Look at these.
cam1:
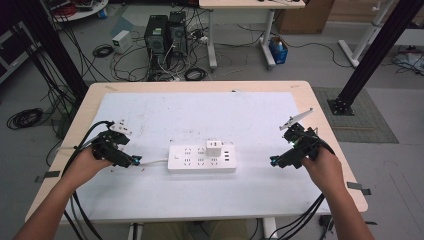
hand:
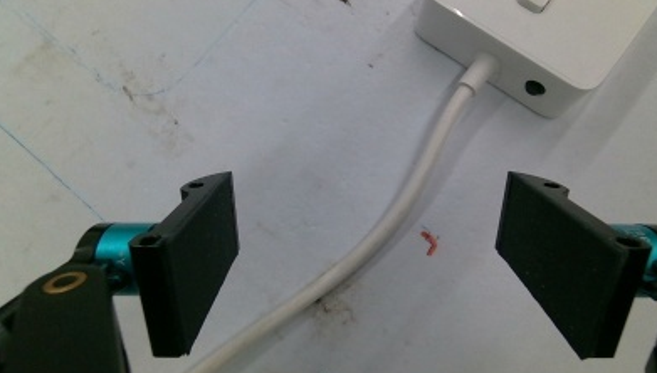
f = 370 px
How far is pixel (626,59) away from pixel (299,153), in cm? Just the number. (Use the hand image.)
16.9

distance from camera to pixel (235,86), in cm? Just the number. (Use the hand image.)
19.4

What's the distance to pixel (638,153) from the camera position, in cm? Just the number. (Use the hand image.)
16.8

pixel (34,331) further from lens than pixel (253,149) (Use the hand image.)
no

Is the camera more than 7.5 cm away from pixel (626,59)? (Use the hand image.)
yes

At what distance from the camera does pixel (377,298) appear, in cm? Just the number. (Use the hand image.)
16.5

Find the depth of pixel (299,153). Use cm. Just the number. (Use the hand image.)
18.3

